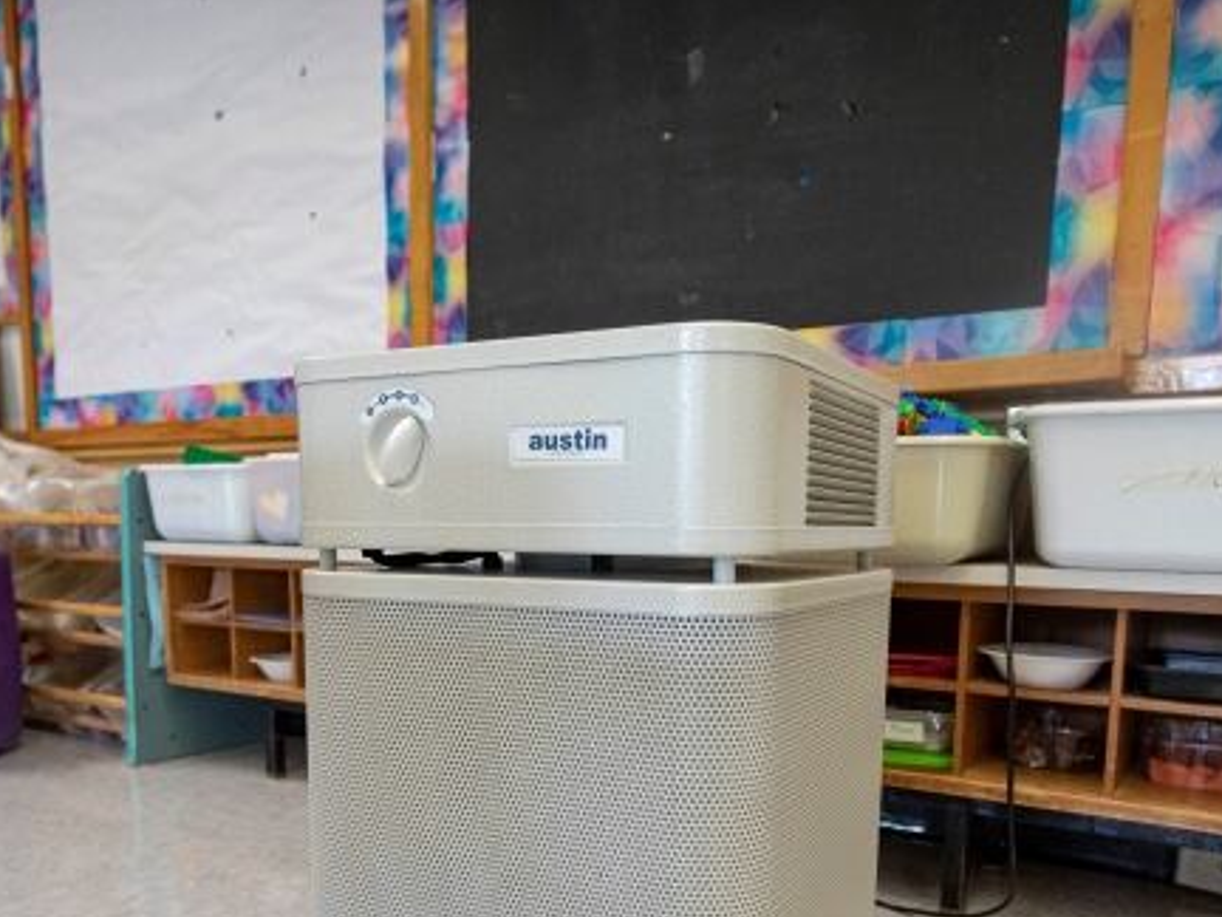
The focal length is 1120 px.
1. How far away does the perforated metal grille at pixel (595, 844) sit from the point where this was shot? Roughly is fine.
86 cm.
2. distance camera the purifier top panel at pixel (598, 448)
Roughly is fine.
83 cm.
